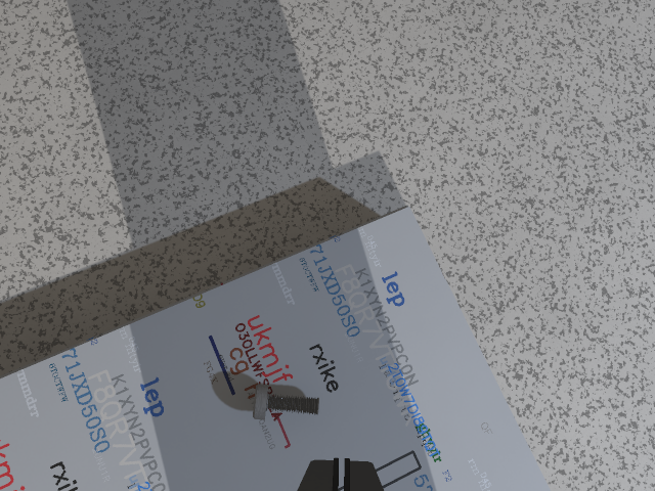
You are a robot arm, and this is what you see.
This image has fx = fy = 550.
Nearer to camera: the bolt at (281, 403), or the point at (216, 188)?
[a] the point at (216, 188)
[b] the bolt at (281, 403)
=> b
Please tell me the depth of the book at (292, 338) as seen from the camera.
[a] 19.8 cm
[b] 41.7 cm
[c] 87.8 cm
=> a
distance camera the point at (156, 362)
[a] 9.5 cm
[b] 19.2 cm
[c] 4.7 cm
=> b
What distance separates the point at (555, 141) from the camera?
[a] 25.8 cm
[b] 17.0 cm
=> a
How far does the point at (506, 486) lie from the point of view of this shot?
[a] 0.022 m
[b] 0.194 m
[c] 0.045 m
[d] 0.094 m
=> b
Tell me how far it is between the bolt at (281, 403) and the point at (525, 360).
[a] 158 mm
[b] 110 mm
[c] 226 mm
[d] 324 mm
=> b
